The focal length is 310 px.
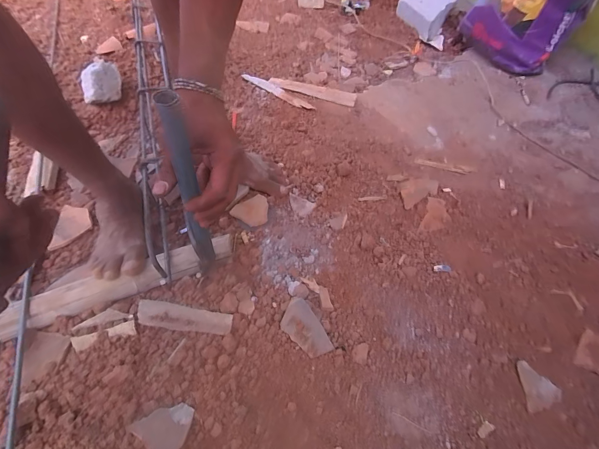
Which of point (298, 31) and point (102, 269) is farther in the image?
point (298, 31)

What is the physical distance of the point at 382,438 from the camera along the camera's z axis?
39.5 cm

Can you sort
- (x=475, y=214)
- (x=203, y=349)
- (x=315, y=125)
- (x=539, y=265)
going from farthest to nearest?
(x=315, y=125) → (x=475, y=214) → (x=539, y=265) → (x=203, y=349)

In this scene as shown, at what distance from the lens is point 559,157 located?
2.472 ft

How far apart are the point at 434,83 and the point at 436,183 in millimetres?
446

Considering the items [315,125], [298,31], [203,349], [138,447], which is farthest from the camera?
[298,31]

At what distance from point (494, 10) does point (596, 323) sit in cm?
92.0

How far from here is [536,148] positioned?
0.773 meters

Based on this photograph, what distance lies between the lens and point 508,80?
3.204ft

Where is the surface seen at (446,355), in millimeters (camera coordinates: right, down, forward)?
(216, 192, 460)

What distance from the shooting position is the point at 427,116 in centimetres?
86.1

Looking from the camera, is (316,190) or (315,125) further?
(315,125)

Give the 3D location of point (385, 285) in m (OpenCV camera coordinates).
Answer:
(0.146, 0.104, 0.531)

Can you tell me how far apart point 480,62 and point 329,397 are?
110.9 centimetres

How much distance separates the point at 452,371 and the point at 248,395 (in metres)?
0.288

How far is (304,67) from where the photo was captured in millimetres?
1000

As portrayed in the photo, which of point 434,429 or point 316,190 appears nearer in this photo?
point 434,429

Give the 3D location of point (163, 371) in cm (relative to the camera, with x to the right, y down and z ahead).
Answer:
(-18.8, 20.4, 43.4)

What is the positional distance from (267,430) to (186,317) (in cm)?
19.8

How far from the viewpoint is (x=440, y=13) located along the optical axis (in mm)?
1163

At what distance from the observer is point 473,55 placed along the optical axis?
103.9 centimetres

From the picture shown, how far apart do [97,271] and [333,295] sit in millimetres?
368

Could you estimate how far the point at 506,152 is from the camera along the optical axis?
0.765 metres
